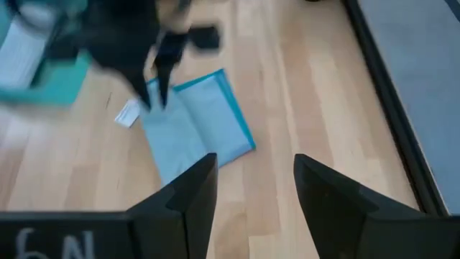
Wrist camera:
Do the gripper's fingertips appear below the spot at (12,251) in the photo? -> No.
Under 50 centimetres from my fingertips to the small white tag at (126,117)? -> yes
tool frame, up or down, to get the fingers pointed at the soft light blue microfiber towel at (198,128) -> It's down.
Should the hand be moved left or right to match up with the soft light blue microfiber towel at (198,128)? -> Confirmed: left.
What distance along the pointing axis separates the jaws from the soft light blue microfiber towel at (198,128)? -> 280 millimetres more.
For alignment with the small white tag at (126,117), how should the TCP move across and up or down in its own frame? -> You'd move 197 millimetres to the left and 70 millimetres down.
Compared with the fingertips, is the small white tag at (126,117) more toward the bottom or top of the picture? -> The small white tag at (126,117) is nearer the top of the picture than the fingertips.
